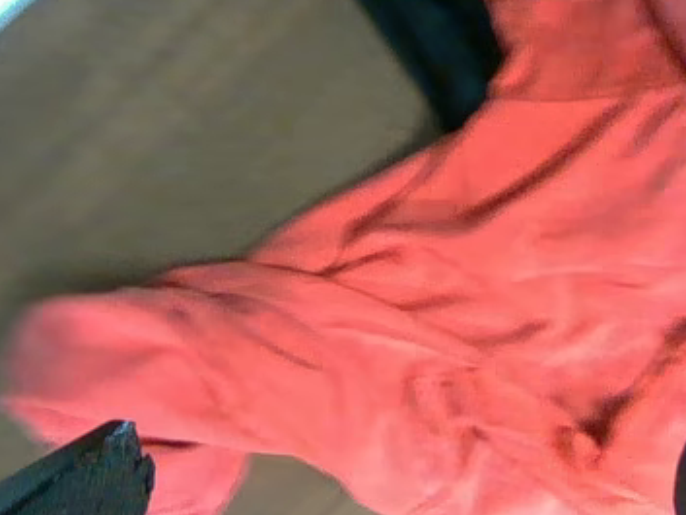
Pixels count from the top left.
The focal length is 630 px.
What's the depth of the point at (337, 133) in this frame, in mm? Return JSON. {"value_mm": 424}
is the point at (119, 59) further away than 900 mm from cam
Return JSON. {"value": false}
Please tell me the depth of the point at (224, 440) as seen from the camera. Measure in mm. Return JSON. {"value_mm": 391}
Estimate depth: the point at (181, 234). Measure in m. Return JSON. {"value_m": 0.438}
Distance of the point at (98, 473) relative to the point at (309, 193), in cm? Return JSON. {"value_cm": 34.5}
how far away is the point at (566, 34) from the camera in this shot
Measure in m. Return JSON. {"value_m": 0.377}
